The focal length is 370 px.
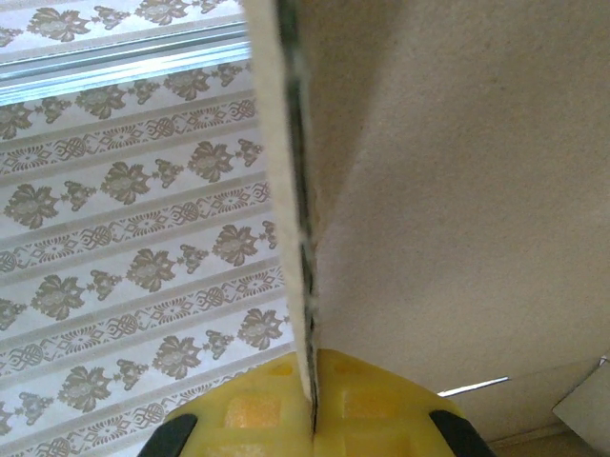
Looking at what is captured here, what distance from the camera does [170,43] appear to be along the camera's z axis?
568 mm

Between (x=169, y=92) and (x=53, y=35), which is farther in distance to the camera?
(x=169, y=92)

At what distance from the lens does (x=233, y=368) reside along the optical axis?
58.8cm

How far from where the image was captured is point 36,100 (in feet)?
1.832

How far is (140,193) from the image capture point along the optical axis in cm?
58.0

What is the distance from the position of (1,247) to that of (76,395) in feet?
0.801

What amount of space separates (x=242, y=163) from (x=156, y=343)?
0.314 m

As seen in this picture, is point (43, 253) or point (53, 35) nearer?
point (53, 35)

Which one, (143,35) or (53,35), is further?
(143,35)

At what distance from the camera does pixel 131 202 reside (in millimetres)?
577

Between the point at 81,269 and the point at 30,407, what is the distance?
20.6 cm

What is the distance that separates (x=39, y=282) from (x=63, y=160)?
18.6 centimetres

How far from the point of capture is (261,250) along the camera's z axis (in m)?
0.610

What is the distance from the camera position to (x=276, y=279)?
61.1cm

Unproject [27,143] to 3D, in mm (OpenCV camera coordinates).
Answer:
(-422, -128, 553)

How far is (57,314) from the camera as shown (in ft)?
1.790

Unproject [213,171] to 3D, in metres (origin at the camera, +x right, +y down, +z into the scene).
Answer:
(-0.152, -0.092, 0.604)

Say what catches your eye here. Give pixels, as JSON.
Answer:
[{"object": "upright cardboard panel", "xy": [303, 239]}]
